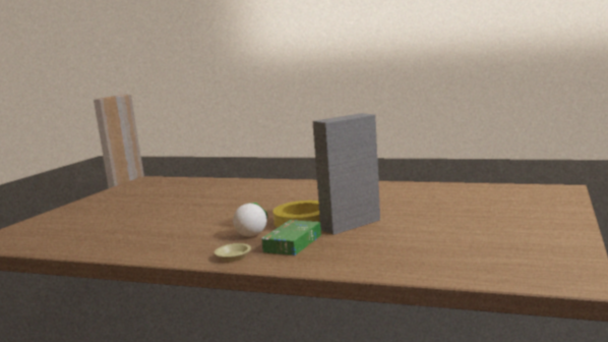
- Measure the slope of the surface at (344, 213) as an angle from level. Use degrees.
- ~90 deg
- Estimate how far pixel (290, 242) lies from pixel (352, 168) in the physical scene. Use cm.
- ~17.7cm
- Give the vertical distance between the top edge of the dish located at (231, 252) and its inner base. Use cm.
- ~0.9cm
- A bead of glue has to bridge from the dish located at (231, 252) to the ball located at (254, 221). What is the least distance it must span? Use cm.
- ~4.5cm
